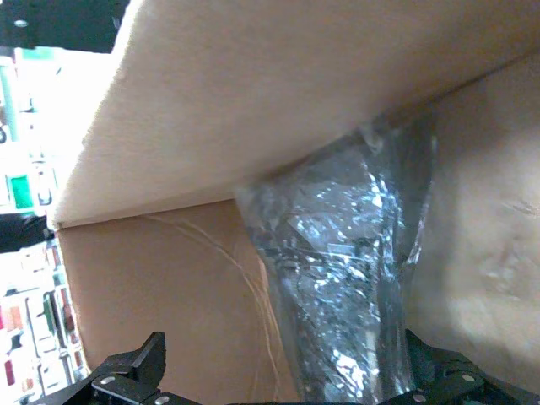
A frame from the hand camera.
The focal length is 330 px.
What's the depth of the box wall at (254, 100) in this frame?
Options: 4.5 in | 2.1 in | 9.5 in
4.5 in

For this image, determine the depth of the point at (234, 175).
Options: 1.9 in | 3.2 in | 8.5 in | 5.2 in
8.5 in

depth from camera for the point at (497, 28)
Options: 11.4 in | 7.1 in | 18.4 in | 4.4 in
4.4 in

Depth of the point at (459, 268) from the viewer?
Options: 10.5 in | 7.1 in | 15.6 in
7.1 in

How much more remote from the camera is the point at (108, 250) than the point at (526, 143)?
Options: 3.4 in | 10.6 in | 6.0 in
3.4 in

